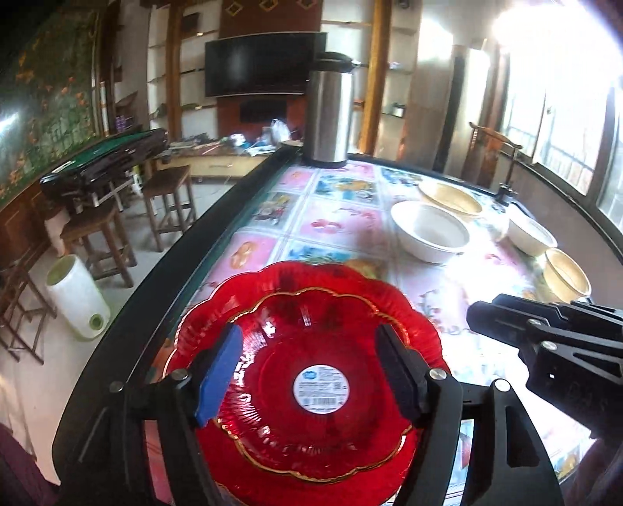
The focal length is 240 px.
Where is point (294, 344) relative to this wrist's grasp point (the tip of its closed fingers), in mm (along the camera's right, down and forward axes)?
(-13, 36, 72)

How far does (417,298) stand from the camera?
10.19 inches

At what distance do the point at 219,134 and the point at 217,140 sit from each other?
0.084 metres

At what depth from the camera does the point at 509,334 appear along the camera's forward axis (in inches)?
3.36

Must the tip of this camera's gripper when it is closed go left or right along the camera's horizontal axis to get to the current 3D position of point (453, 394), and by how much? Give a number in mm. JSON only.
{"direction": "right", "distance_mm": 47}

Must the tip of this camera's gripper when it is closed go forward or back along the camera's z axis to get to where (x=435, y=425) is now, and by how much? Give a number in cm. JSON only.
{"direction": "back", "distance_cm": 8.2}

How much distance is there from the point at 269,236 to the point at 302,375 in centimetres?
19.4

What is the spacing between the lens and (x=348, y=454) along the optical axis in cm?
12.3

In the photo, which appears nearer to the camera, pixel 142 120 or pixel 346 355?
pixel 346 355

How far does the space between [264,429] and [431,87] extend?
255.6cm

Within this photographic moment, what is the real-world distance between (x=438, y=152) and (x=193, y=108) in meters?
2.600

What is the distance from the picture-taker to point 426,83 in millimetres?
1553

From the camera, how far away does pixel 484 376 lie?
17.7cm

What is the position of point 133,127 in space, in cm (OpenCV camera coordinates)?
(-228.7, -177.8, 211.3)

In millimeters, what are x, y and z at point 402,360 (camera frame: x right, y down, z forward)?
(36, 37, 82)

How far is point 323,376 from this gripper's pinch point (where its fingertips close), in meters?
0.077

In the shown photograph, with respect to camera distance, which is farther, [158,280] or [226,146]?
[226,146]

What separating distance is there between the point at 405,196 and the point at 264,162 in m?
0.365

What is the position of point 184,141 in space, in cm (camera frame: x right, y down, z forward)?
(-144.9, -142.4, 226.6)

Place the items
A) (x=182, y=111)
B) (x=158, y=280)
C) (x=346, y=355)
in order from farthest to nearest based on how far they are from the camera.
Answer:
(x=182, y=111) > (x=158, y=280) > (x=346, y=355)

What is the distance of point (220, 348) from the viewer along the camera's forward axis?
0.090 metres

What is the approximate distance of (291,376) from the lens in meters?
0.179

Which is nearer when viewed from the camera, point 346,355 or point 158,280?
point 346,355

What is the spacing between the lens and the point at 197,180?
7.316ft

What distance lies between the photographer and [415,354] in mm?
85

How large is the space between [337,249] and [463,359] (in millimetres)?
207

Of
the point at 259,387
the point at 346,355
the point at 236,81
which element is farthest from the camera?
the point at 236,81
